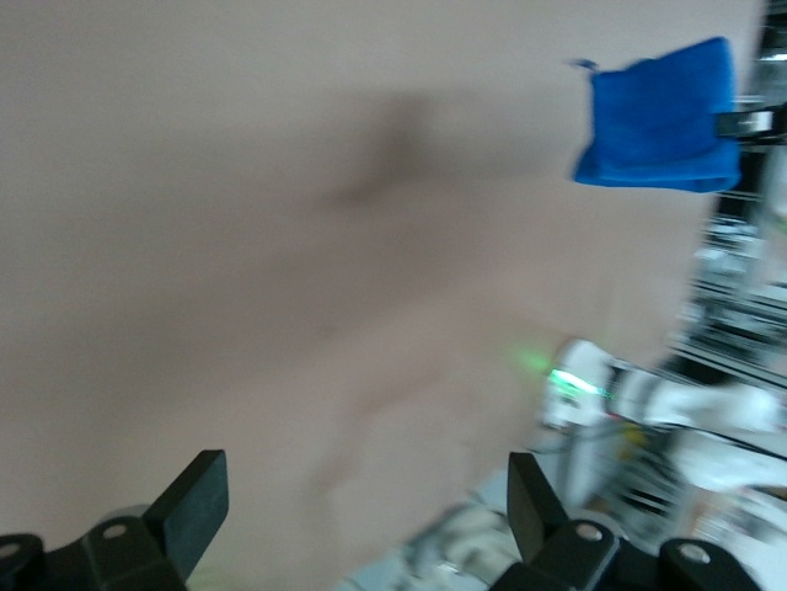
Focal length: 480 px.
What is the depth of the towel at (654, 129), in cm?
49.1
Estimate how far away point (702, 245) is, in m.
1.52
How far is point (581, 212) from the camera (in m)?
1.00
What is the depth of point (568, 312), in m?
1.09
